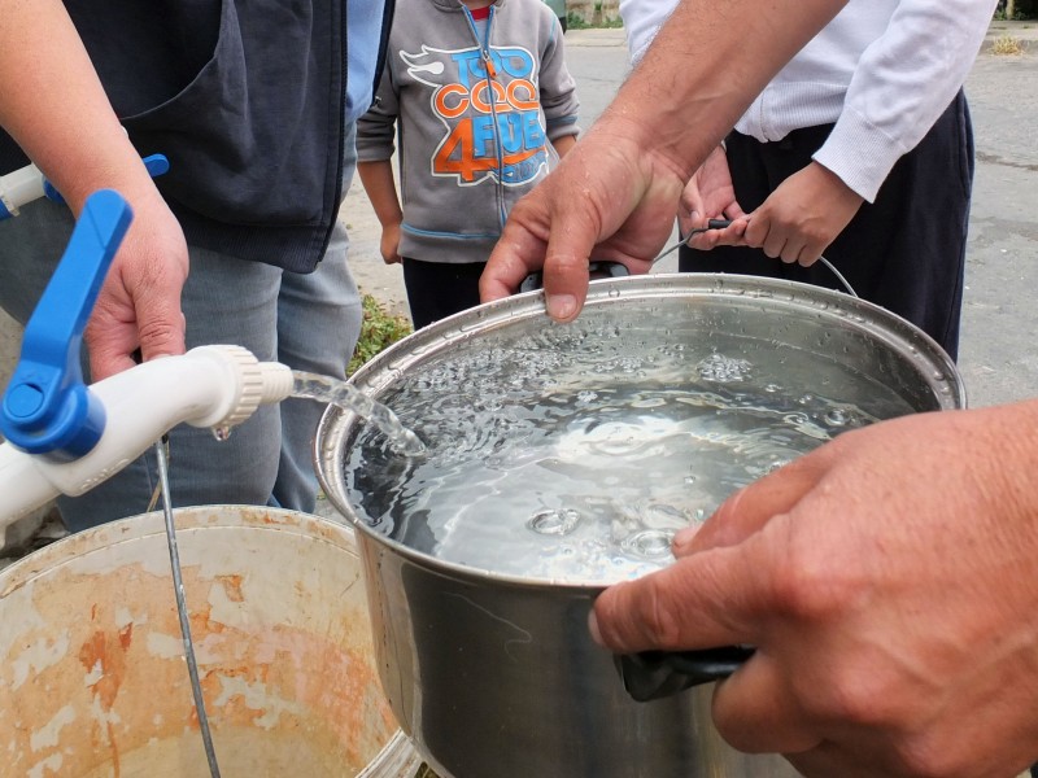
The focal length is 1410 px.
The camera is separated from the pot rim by 27in.
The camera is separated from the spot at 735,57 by 29in.
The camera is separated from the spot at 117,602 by 31in.
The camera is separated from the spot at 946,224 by 34in.
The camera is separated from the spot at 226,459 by 32in.
